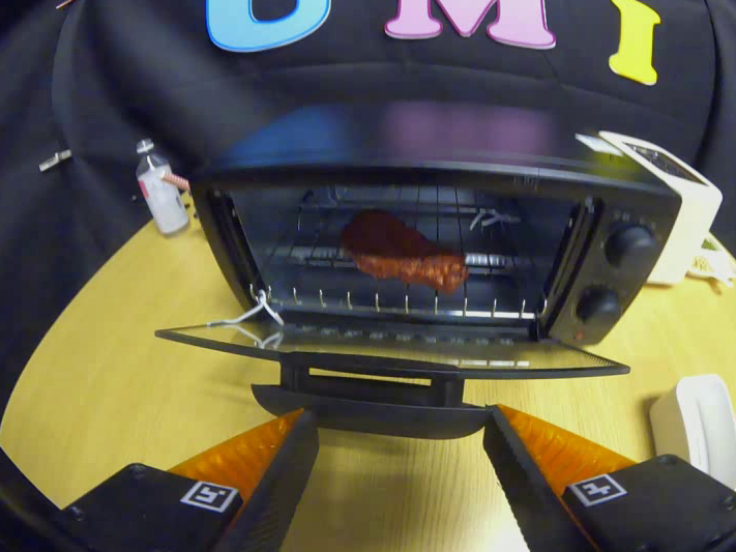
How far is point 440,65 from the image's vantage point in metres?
0.565

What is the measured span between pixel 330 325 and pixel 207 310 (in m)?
0.158

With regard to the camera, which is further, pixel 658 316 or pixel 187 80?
pixel 187 80

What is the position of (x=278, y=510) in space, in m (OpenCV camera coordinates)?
(-0.029, 0.081, 0.077)

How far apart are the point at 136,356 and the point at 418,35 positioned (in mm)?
781

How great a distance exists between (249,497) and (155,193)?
52.4 cm

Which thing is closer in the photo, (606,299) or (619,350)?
(606,299)

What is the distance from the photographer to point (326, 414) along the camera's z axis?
14.4 centimetres

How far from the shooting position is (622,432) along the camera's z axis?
17.9 centimetres

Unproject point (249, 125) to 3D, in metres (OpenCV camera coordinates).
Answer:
(-0.276, -0.389, 0.671)

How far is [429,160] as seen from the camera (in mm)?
172

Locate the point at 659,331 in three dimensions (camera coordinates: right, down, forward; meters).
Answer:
(0.302, 0.067, 0.251)

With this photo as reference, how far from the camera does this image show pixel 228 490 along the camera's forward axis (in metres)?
0.070

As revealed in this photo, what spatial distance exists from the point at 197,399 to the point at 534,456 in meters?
0.261

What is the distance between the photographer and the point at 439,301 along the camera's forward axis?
0.260m

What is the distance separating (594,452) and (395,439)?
15.4 centimetres

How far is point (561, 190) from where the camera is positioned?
16.2 centimetres

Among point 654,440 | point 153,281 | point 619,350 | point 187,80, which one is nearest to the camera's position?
point 654,440

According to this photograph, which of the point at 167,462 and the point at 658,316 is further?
the point at 658,316

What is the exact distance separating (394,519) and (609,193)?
263 mm

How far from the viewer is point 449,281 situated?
0.805ft

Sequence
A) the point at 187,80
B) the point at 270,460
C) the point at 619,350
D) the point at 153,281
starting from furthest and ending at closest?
the point at 187,80 > the point at 153,281 > the point at 619,350 > the point at 270,460

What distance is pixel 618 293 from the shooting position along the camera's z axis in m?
0.195
